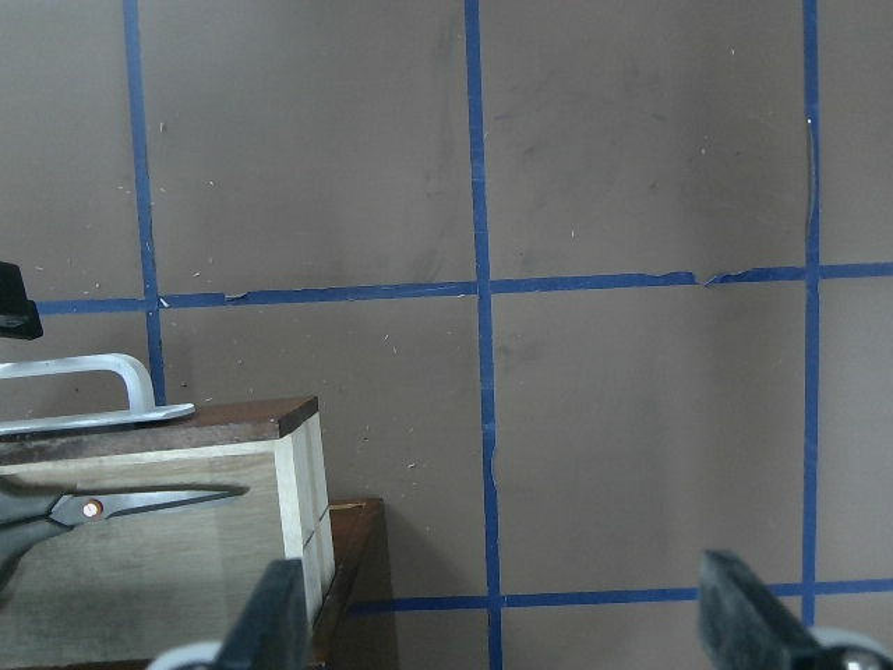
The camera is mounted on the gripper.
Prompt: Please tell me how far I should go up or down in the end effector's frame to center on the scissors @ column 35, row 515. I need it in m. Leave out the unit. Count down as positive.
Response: 0.044

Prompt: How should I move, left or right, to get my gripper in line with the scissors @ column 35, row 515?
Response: left

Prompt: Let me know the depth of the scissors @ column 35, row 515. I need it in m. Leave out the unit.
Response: 0.311

